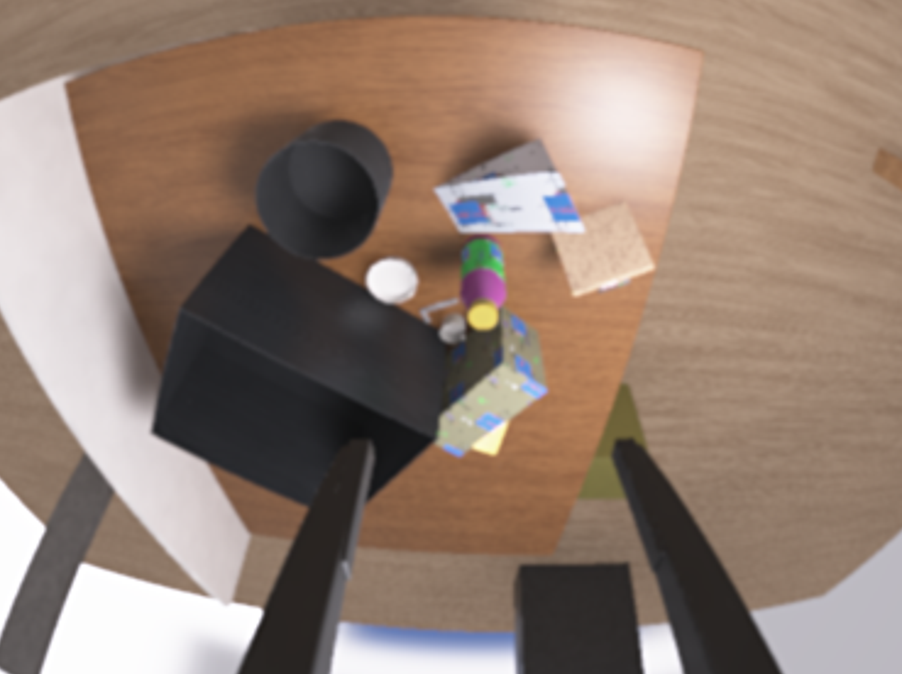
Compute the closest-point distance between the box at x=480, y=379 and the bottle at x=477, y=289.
60 mm.
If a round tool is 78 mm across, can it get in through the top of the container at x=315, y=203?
Yep.
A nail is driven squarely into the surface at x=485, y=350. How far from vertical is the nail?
90 degrees.
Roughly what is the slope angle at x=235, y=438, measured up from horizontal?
90 degrees.
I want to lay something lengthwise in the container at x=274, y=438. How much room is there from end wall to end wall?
315 mm.
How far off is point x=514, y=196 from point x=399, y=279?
217 mm.
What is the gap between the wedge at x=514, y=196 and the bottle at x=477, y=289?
11 mm.
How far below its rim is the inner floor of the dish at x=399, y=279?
13 mm.
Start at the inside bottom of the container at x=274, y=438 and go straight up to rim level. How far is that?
195 mm.
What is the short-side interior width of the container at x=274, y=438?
253 mm.
